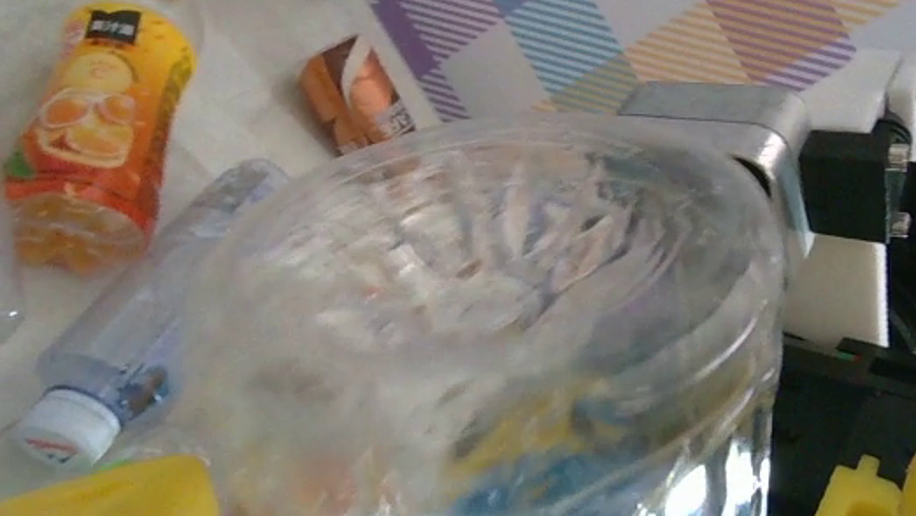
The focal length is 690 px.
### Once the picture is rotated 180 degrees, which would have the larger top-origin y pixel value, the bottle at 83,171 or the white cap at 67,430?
The bottle

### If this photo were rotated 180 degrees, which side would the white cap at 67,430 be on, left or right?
Right

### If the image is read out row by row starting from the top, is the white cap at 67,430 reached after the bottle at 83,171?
Yes

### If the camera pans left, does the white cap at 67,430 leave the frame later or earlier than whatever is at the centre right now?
Later

